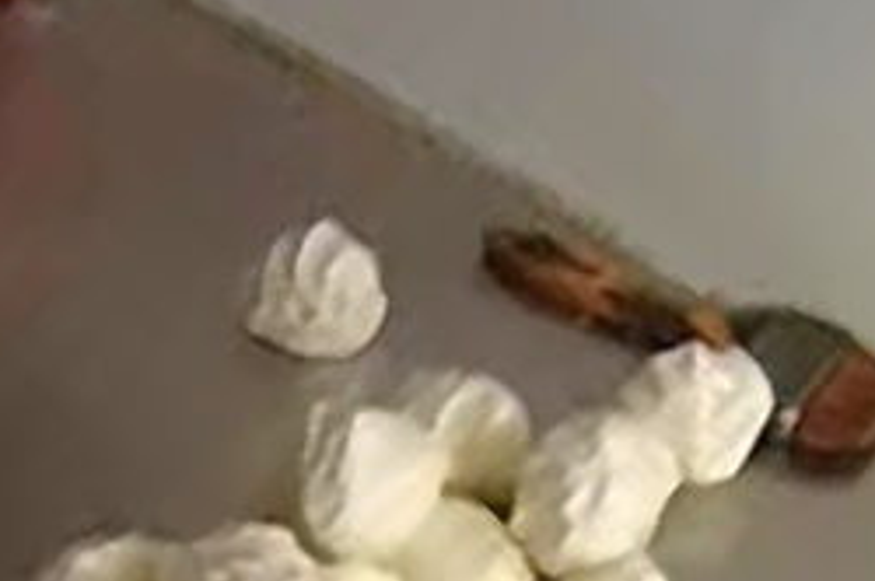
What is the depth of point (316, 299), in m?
0.893
